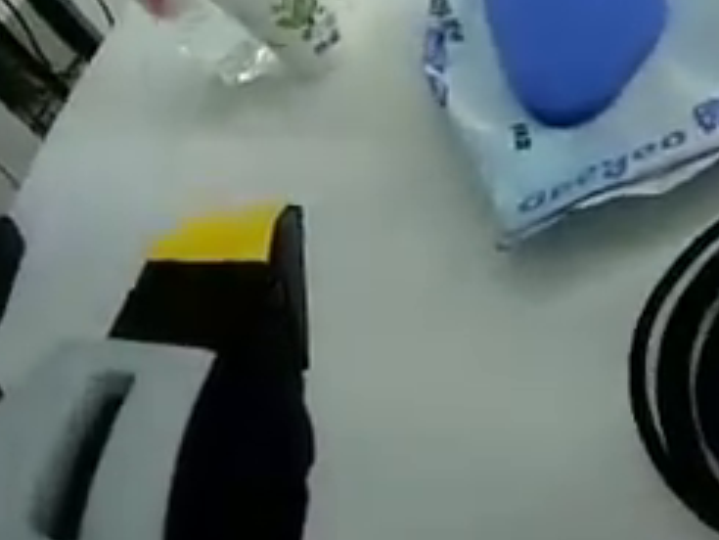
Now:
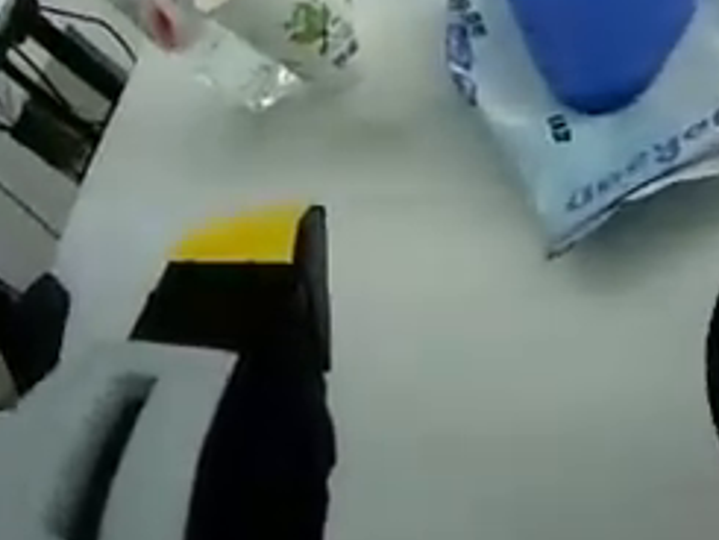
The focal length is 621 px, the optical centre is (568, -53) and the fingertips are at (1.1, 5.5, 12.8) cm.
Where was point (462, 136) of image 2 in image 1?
[430, 133]
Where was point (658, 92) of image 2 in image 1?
[615, 113]
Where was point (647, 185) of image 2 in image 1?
[594, 196]
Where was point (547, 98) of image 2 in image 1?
[512, 107]
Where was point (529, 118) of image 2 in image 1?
[494, 124]
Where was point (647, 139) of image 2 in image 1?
[598, 154]
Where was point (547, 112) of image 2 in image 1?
[511, 120]
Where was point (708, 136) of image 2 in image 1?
[655, 158]
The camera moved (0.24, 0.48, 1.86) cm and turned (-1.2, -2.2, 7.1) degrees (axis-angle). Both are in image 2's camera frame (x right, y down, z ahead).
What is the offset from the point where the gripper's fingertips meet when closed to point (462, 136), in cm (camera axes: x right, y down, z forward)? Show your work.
In image 1: (430, 133)
Lens distortion: too large to triangulate
Estimated depth ≈ 23.2 cm
Right of the camera ≈ -4.1 cm
Down from the camera ≈ 7.4 cm
From the fingertips = (right, down, depth) − fingertips = (-4.1, 7.4, 23.2) − (1.1, 5.5, 12.8) = (-5.2, 1.9, 10.4) cm
Between the fingers? no
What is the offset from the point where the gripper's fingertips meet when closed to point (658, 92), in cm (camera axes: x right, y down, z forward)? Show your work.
In image 1: (615, 113)
Lens distortion: small
Without the rotation = (615, 113) rotated by (1.2, 2.2, -7.1) degrees = (658, 91)
Shift in y = 91 − 92 = -1 px, too small to triangulate
Estimated depth ≈ 19.5 cm
Right of the camera ≈ 2.9 cm
Down from the camera ≈ 4.7 cm
From the fingertips = (right, down, depth) − fingertips = (2.9, 4.7, 19.5) − (1.1, 5.5, 12.8) = (1.8, -0.8, 6.7) cm
Between the fingers? no
